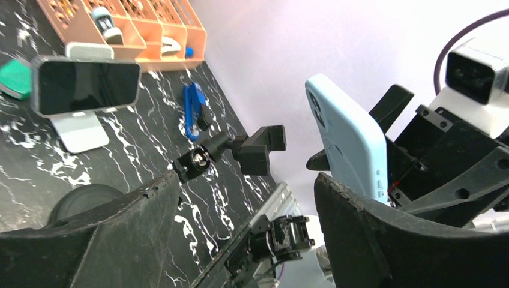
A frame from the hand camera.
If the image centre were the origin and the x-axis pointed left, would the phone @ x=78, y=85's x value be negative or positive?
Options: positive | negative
positive
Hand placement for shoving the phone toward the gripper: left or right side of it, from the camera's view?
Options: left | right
left
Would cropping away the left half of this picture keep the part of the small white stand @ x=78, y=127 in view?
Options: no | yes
no
